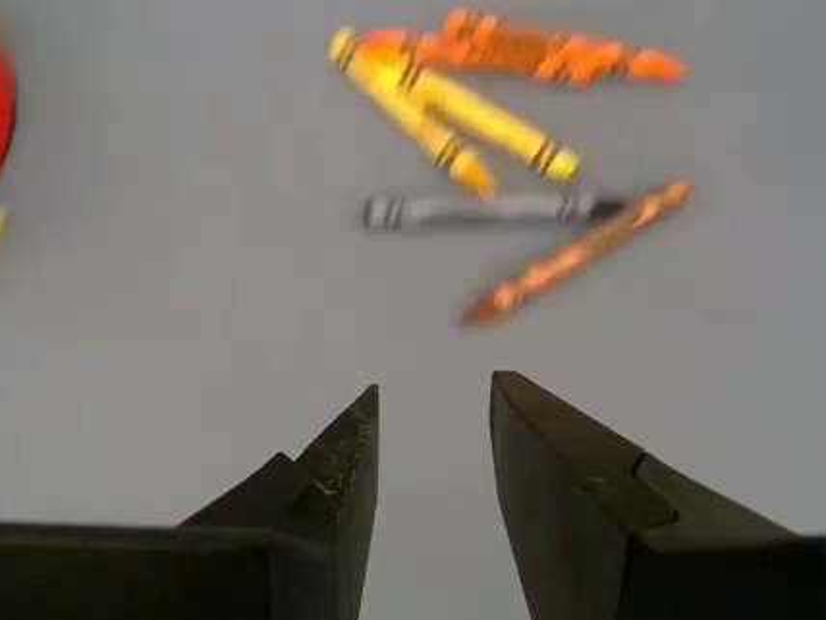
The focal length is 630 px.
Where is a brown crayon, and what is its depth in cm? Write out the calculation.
Pixel: (657, 205)
Opposite edges: (463, 323), (691, 184)
Size in the image = sqrt((691 - 463)^2 + (323 - 184)^2) = 267 px
Physical size: about 9.3 cm
Depth = focal length * physical size / size in the image = 630 * 9.3 / 267 = 21.9 cm
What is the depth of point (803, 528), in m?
0.18
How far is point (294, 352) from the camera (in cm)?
21.2
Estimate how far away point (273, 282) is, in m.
0.22
